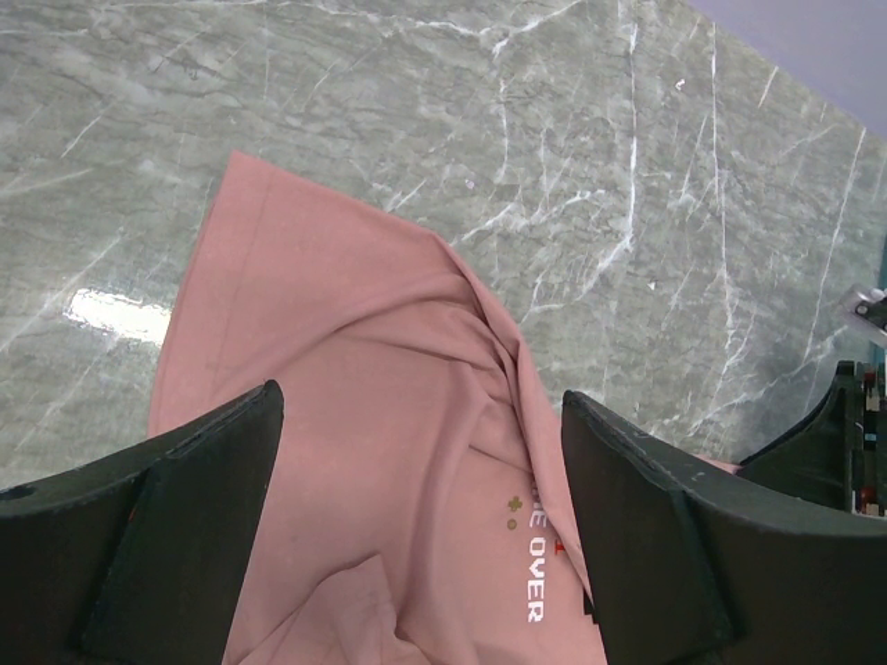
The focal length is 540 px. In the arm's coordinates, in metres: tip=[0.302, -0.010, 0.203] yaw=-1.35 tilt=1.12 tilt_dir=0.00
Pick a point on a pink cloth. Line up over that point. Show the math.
Pink cloth: at (410, 547)
Going straight down, the gripper lands at: (299, 419)
Offset right in the image ≈ 0.073 m
Offset up in the image ≈ -0.077 m
Image right, in the arm's axes = (cos(yaw), sin(yaw)) = (cos(-1.35), sin(-1.35)) = (0.219, -0.976)
Image up, in the arm's axes = (-sin(yaw), cos(yaw)) = (0.976, 0.219)
Move = offset right · image right + offset up · image up = 0.073 · (0.219, -0.976) + (-0.077) · (0.976, 0.219) = (-0.059, -0.088) m
New position = tip + move = (0.302, -0.010) + (-0.059, -0.088) = (0.243, -0.098) m
Length of the move = √((-0.059)² + (-0.088)²) = 0.106 m
Lined up to begin with (within 0.02 m)? 0.106 ≥ 0.02, so no
